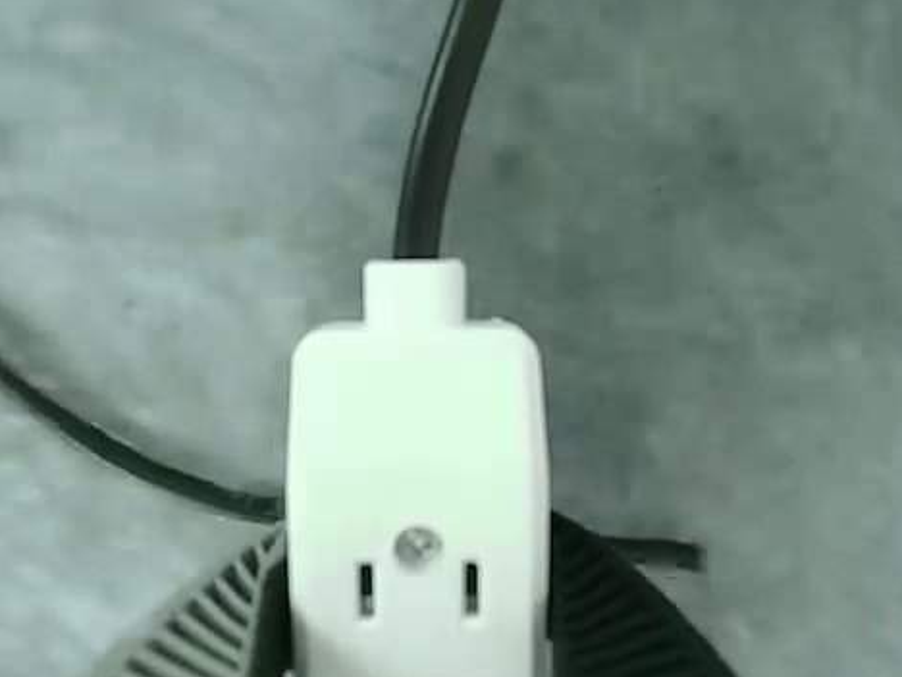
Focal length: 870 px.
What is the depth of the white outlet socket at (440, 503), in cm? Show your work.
True span ~ 3.1 cm
Edges: (286, 503), (548, 503)
Span in pixels = 548 - 286 = 262 px
Depth = focal length * true span / span in pixels = 870 * 3.1 / 262 = 10.3 cm
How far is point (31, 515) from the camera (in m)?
0.154
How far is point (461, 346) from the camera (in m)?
0.103
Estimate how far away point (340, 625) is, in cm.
10.4
